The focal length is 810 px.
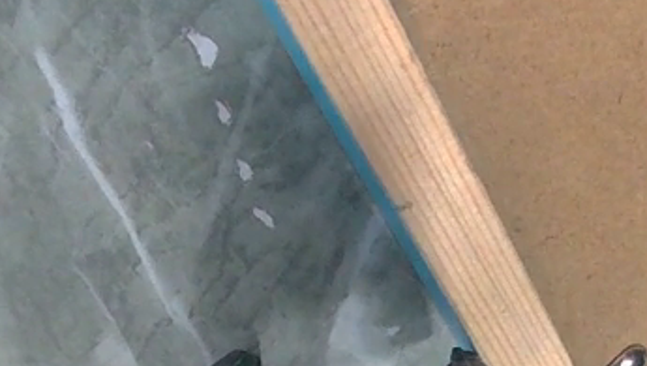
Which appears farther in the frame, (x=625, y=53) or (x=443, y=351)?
(x=443, y=351)

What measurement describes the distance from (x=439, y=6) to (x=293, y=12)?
2.4 cm

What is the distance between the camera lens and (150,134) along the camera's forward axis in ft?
0.440

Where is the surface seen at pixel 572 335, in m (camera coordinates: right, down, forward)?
(0.049, 0.030, 0.155)

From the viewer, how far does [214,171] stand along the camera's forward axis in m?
0.138

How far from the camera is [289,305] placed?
0.490 feet

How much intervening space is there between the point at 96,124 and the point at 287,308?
47mm

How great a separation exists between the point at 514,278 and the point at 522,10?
4.5 centimetres

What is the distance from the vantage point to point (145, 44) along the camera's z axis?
13.0cm

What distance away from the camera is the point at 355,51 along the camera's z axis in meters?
0.126

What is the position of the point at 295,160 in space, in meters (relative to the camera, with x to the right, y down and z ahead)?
(-0.005, -0.004, 0.141)

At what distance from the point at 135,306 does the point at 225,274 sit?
1.6cm

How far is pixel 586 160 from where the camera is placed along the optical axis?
14.4cm

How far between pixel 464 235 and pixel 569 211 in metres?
0.025

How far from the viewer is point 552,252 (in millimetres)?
148

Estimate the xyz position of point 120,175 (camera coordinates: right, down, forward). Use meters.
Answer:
(-0.033, -0.001, 0.135)

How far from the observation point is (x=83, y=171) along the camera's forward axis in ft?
0.437

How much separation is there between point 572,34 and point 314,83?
0.045 metres

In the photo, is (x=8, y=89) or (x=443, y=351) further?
(x=443, y=351)

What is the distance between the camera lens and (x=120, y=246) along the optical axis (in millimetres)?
138
